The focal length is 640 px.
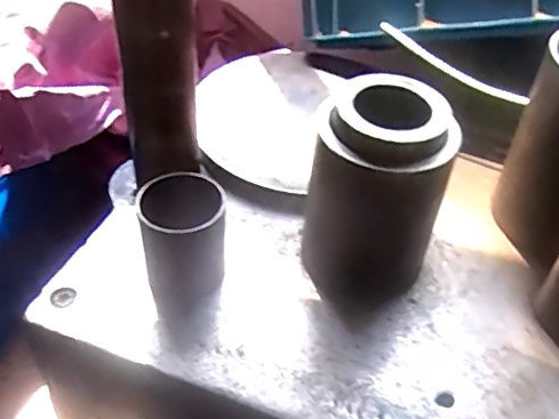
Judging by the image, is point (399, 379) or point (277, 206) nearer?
point (399, 379)

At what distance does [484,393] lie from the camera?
495 millimetres

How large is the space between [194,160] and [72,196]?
366 mm

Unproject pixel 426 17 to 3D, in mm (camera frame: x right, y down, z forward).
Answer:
(166, -216, 708)

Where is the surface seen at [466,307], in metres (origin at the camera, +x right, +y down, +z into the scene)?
(0.165, 0.087, 0.554)

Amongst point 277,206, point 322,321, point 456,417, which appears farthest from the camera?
point 277,206

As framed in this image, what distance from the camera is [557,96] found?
1.788 feet

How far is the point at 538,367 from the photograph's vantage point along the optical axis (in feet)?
1.682

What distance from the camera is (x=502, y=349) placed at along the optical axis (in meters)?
0.520

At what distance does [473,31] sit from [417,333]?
35.6 cm

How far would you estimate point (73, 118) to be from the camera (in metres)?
0.792

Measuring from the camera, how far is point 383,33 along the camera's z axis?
73.0 centimetres

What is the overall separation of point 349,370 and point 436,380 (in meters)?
0.070

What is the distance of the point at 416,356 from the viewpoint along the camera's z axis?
519mm

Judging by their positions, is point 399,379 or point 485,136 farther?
point 485,136

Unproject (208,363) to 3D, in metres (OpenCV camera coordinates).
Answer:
(-0.056, 0.122, 0.506)

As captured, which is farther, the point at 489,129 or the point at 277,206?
the point at 489,129

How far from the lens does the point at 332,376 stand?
50.1cm

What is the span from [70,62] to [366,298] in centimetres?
53.0

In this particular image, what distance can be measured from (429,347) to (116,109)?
0.510 meters

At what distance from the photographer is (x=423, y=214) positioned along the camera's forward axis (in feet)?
1.703

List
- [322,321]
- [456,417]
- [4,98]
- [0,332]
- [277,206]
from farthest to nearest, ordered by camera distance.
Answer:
[0,332]
[4,98]
[277,206]
[322,321]
[456,417]

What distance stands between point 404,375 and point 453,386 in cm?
4.0
